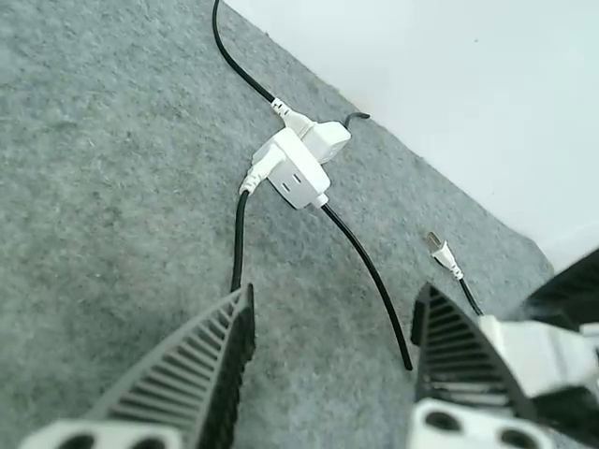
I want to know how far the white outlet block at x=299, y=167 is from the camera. 28.3 cm
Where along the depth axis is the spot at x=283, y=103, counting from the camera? 34.2 cm
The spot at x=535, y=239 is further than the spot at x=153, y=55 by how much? 42.6 cm
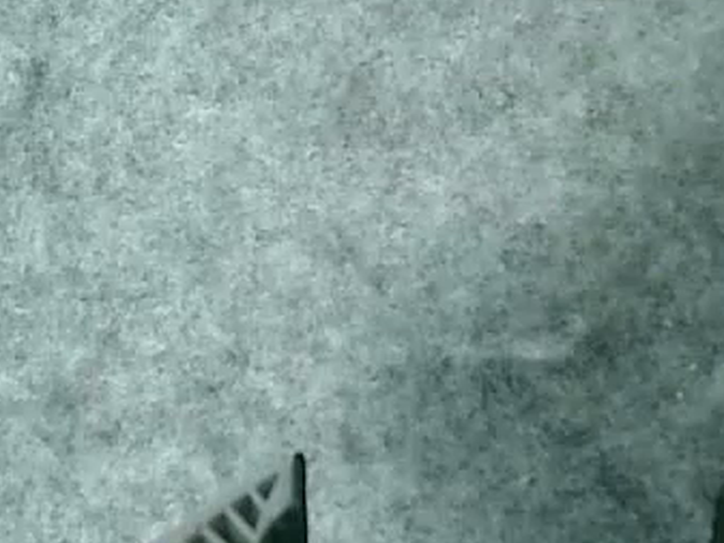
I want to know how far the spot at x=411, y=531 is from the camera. 15.3 cm
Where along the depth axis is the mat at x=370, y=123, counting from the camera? 16.8 cm
